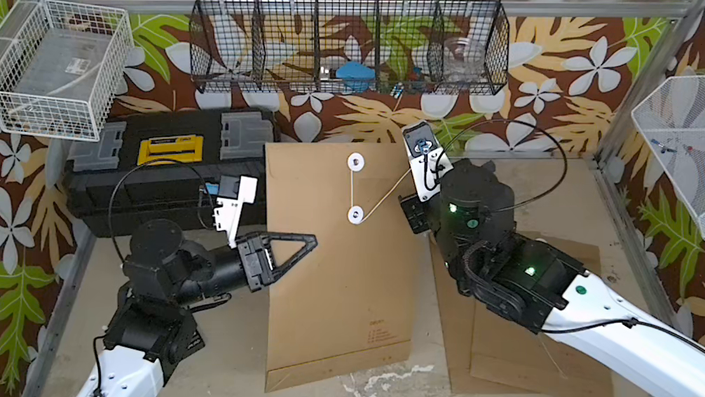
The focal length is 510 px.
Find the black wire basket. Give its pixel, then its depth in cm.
(319, 37), 99.1 cm
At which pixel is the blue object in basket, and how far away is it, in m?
(358, 76), 0.961 m
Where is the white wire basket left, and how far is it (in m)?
(53, 69), 0.863 m
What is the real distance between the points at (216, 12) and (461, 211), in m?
0.661
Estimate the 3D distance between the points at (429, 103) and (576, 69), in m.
0.310
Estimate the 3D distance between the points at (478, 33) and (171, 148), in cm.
63.4
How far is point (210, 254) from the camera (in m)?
0.627
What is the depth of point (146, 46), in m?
1.040
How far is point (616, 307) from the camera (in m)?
0.480
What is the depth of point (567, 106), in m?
1.164
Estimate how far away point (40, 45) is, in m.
0.905
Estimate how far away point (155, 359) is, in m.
0.539
